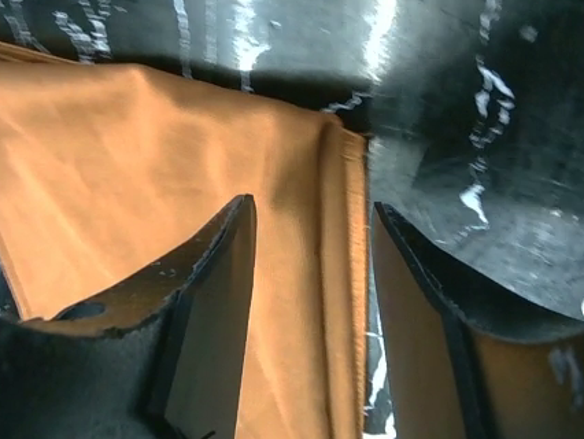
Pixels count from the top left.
fingertips → the cloth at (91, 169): 12.2 cm
